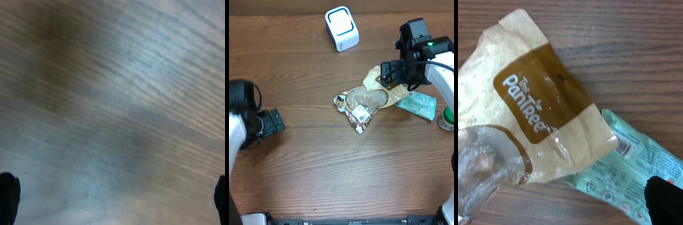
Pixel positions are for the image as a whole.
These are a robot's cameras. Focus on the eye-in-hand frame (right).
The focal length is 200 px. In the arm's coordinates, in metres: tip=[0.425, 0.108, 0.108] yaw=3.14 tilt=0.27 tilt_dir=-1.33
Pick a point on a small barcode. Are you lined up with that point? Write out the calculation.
Small barcode: pixel (623, 148)
Spot straight below the gripper: (555, 138)
Gap right in the image ≈ 0.060 m
Gap up in the image ≈ -0.012 m
Image right, in the arm's axes = (cos(yaw), sin(yaw)) = (cos(3.14), sin(3.14)) = (-1.000, 0.002)
Image up, in the arm's axes = (-sin(yaw), cos(yaw)) = (-0.002, -1.000)
Move = gap right × image right + gap up × image up = 0.060 × (-1.000, 0.002) + (-0.012) × (-0.002, -1.000) = (-0.060, 0.012) m
Target = tip + move = (0.425, 0.108) + (-0.060, 0.012) = (0.365, 0.120) m
Distance to move = √((-0.060)² + 0.012²) = 0.061 m
Lined up (within 0.02 m)? 0.061 ≥ 0.02, so no
